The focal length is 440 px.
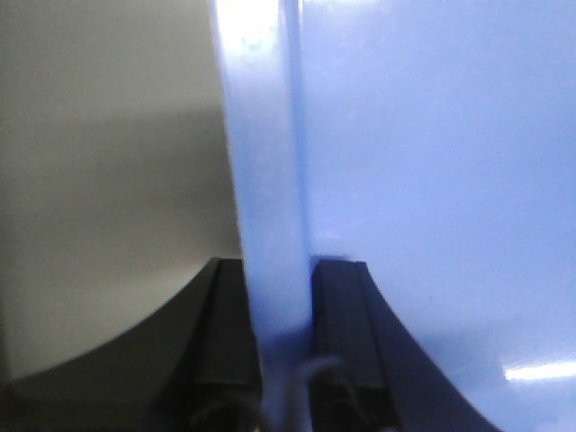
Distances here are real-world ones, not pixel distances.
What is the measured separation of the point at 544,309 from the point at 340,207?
2.82 inches

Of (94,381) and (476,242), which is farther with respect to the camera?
(476,242)

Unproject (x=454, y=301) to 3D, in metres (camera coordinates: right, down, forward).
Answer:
(0.054, 0.032, 0.136)

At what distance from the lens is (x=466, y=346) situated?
0.457ft

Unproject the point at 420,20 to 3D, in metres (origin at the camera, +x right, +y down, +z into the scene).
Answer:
(0.037, -0.045, 0.114)

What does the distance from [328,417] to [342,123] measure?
72mm

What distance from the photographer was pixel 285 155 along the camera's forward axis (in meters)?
0.08

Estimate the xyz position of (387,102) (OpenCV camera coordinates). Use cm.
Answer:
(2.9, -2.5, 11.9)

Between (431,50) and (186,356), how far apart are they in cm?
9.5

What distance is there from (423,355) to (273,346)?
0.095ft

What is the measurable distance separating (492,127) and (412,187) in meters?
0.03

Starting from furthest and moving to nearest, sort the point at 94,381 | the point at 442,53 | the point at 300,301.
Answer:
the point at 442,53 > the point at 300,301 > the point at 94,381

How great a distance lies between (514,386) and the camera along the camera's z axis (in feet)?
0.47

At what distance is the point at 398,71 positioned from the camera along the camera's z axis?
0.12 m

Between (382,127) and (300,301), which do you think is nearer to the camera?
(300,301)

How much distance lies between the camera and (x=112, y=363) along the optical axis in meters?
0.07

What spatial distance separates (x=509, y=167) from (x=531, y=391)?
0.07 meters

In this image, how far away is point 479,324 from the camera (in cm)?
13.7

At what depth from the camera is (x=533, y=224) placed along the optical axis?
0.430 feet

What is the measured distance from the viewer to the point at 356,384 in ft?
0.22

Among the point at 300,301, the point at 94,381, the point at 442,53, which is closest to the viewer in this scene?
the point at 94,381

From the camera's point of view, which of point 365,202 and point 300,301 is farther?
point 365,202

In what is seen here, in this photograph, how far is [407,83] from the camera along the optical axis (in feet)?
0.39
